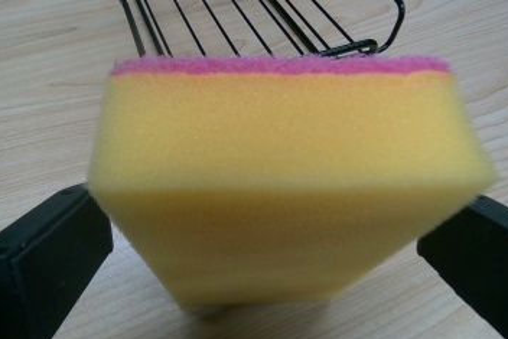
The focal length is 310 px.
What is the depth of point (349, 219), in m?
0.063
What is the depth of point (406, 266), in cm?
15.3
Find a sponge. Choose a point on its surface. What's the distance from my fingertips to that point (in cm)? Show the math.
Where the fingertips would meet: at (259, 194), depth ~ 11.4 cm
Sponge: at (280, 165), depth ~ 5.3 cm
Forward = object depth - fingertip depth = 5.3 - 11.4 = -6.1 cm
Right of the fingertips ~ -0.1 cm
Down from the fingertips ~ -0.9 cm
Distance = sqrt(forward**2 + right**2 + down**2) = sqrt((-6.1)**2 + (-0.1)**2 + (-0.9)**2) = 6.2 cm
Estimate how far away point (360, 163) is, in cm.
5.3
